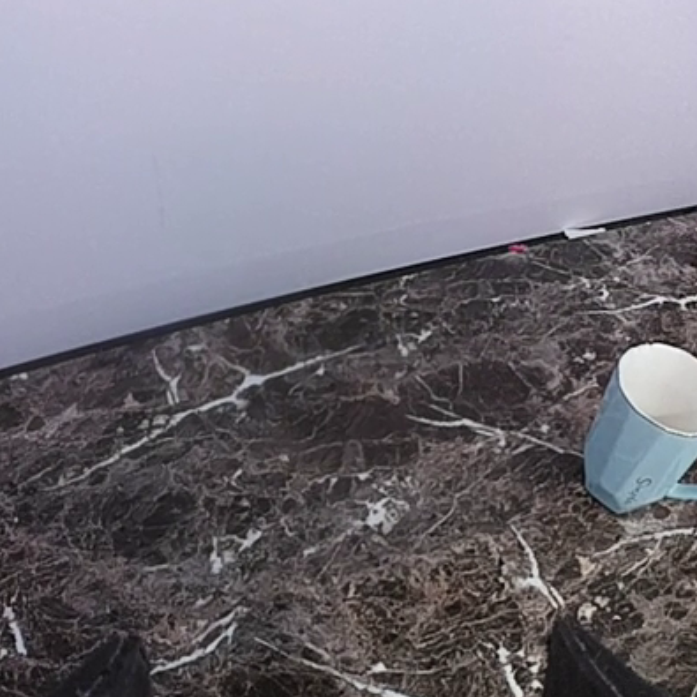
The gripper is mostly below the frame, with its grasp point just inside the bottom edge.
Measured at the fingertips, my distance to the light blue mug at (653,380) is 14.4 in.
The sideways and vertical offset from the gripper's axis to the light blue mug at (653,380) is 8.6 in right and 3.5 in down.
